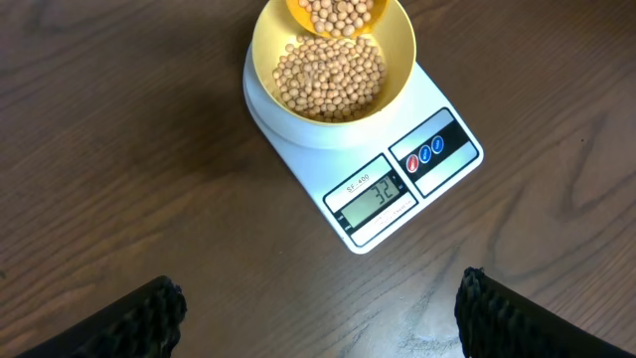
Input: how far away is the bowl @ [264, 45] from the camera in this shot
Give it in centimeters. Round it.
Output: About 24 centimeters from the camera.
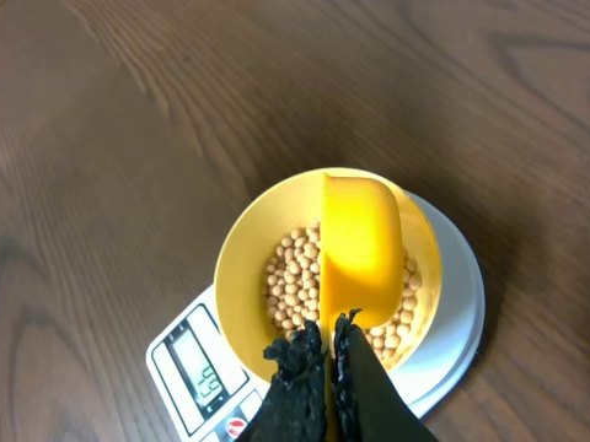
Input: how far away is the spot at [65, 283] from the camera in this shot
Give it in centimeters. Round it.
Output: About 37 centimeters from the camera.
